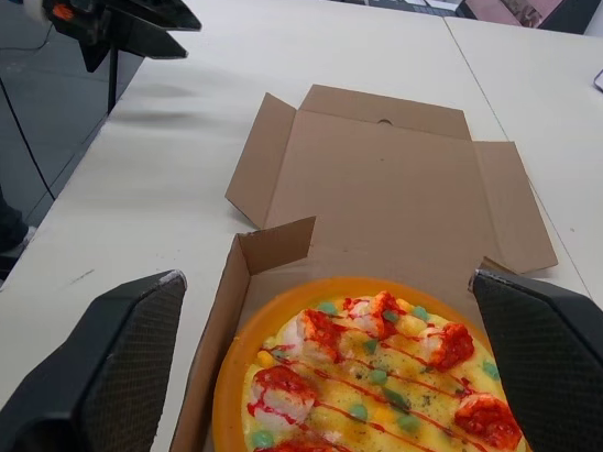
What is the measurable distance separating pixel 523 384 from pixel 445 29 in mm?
699

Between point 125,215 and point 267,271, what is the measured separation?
0.113 meters

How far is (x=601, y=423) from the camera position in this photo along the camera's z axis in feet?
0.197

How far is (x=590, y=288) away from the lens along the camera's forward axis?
0.306 meters

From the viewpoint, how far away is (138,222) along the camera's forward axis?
30.5 centimetres

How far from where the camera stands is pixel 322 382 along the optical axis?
20.6 cm

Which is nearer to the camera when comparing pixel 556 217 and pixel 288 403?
pixel 288 403

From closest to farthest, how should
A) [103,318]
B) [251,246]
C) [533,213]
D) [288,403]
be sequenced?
[103,318]
[288,403]
[251,246]
[533,213]

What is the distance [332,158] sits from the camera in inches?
15.03

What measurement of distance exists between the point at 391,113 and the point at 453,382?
0.995ft

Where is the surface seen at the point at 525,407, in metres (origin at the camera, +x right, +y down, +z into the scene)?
(0.042, 0.034, 0.078)

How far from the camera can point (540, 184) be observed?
1.292 feet

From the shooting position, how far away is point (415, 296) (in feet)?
0.836

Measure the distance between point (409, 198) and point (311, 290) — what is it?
0.151 metres

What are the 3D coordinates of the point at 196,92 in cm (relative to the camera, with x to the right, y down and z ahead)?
(-10.6, -13.3, 43.5)

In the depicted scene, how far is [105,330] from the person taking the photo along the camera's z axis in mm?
67

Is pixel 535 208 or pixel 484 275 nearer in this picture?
pixel 484 275

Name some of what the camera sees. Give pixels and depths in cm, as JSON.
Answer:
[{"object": "pizza", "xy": [376, 399], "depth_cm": 20.3}, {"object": "open box", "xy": [385, 175], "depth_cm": 37.5}]
